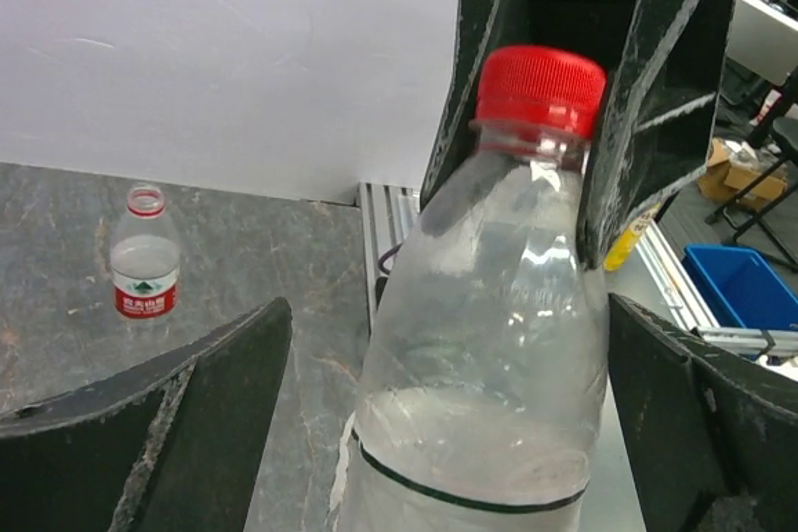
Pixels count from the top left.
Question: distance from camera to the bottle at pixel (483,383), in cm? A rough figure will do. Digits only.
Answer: 12

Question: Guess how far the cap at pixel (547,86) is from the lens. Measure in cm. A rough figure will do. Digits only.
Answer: 12

